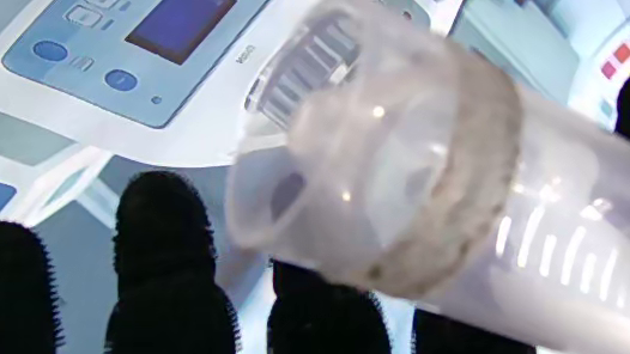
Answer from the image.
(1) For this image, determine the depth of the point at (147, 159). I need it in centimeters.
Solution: Estimated at 67.9 cm.
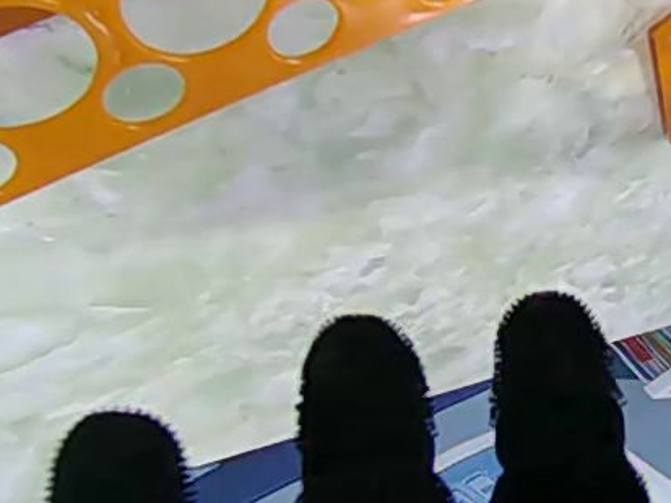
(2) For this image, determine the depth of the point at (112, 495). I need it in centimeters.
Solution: Estimated at 10.9 cm.
